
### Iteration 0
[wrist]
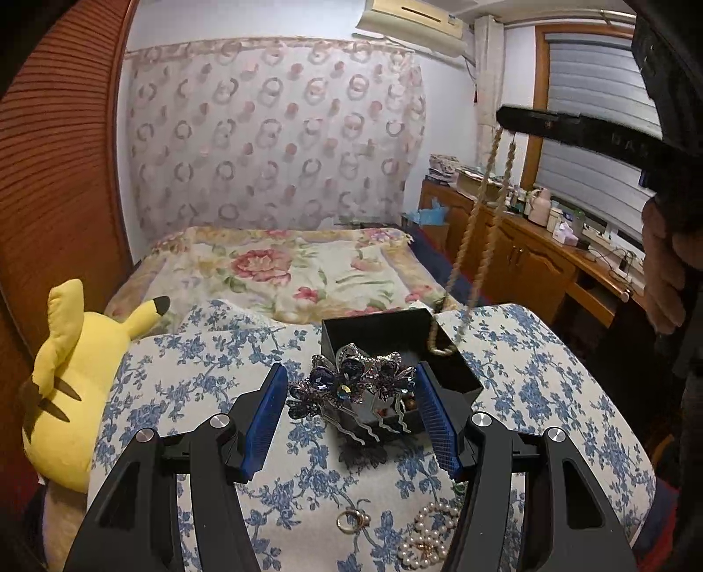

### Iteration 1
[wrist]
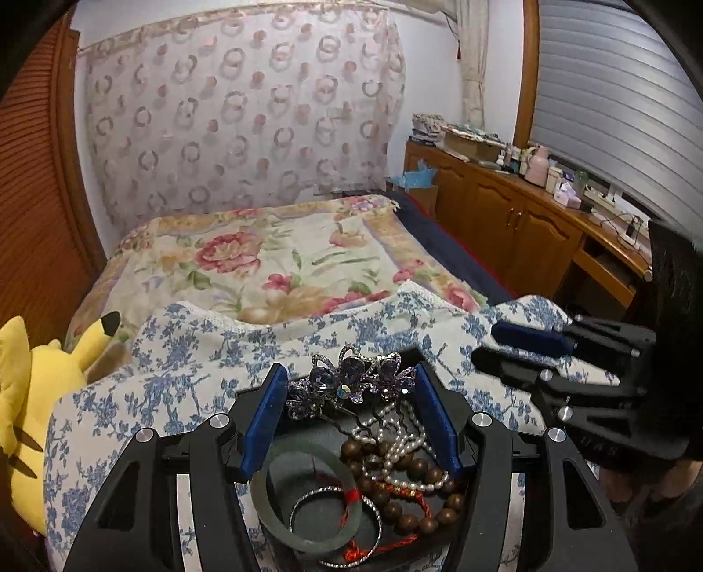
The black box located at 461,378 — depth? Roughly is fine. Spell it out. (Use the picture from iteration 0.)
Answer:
Twenty-five centimetres
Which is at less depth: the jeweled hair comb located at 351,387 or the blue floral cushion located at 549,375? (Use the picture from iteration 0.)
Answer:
The jeweled hair comb
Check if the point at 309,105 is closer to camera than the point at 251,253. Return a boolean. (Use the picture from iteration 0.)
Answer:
False
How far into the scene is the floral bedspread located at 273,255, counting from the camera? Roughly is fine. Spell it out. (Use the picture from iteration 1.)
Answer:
Eighty-nine centimetres
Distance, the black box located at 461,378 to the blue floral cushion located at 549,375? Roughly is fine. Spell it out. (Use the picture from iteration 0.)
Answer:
Twenty centimetres
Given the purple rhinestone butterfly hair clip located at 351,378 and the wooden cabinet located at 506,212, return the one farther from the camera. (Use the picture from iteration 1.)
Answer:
The wooden cabinet
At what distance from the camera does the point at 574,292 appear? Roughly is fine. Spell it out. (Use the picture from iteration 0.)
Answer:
One hundred centimetres
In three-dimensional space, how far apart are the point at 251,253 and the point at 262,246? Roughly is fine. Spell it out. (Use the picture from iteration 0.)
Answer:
Nine centimetres
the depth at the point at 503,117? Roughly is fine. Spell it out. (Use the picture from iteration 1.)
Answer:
One hundred thirty-eight centimetres
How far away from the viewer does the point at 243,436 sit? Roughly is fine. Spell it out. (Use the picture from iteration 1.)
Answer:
Seven centimetres
